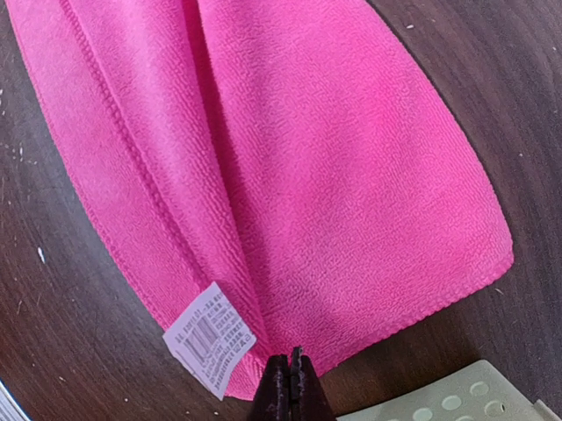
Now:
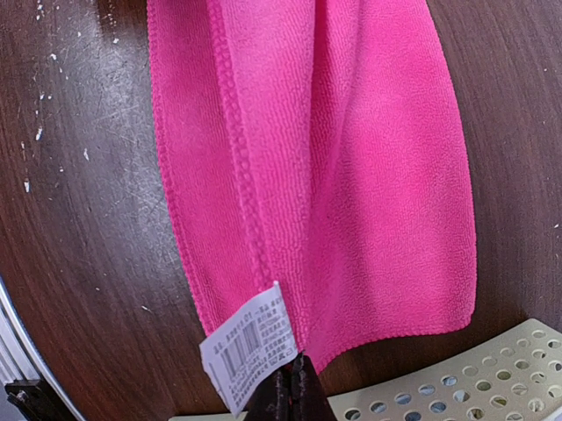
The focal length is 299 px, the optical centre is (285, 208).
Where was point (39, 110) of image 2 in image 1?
out of view
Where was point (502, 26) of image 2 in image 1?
out of view
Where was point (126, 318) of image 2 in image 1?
[56, 385]
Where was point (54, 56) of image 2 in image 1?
out of view
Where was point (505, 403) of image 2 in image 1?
out of view
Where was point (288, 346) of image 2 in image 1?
on the gripper
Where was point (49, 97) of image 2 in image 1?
out of view
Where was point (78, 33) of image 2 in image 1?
out of view
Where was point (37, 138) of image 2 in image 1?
out of view
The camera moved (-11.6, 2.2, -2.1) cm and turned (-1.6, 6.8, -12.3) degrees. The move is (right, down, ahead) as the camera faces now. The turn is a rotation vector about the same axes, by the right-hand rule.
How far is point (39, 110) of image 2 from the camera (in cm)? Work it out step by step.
Same point in image 1: out of view, so can't triangulate
Depth by eye ≈ 12.7 cm
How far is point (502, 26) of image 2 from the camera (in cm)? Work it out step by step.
Same point in image 1: out of view, so can't triangulate
Depth by eye ≈ 12.6 cm
